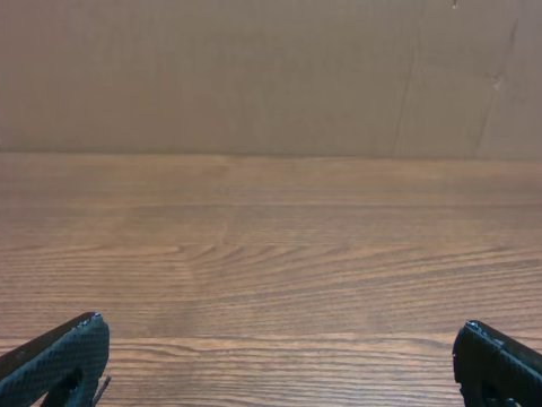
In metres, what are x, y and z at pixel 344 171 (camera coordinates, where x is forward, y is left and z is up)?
(0.570, -0.116, 0.050)

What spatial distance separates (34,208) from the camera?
0.462 m

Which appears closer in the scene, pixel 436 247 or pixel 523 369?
pixel 523 369

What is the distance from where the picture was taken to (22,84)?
56.3 centimetres

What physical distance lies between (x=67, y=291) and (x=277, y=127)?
38.2 cm

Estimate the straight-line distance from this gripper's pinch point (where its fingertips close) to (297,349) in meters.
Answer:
0.209

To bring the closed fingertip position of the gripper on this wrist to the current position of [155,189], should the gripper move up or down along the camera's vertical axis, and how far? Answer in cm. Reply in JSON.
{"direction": "up", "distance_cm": 5.3}

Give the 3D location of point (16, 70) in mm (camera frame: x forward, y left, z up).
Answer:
(552, 376, 196)

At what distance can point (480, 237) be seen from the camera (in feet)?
1.381

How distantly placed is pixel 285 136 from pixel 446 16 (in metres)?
0.291

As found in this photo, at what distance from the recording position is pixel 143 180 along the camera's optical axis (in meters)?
0.532

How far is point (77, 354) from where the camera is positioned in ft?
0.272

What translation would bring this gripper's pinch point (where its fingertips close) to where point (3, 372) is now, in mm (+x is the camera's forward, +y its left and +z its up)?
(-31, 48, 5)

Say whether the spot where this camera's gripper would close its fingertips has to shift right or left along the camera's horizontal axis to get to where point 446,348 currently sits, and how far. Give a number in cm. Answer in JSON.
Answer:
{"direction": "right", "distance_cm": 13.9}

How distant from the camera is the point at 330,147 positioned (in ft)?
2.017

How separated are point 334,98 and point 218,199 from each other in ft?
0.809

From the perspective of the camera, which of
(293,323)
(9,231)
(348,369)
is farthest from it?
(9,231)

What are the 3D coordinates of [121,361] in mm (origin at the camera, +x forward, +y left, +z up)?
(277, 112, -118)

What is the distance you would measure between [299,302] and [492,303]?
0.180m

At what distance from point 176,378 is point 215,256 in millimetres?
141

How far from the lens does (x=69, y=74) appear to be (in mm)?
554

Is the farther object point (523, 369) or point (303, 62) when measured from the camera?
point (303, 62)

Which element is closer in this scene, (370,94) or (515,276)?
(515,276)

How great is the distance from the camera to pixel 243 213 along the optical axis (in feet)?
1.510

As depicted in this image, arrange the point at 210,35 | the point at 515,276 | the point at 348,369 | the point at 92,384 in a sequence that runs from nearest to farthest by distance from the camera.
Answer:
the point at 92,384 → the point at 348,369 → the point at 515,276 → the point at 210,35

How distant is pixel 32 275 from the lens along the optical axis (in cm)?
35.8

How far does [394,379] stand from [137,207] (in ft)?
1.154
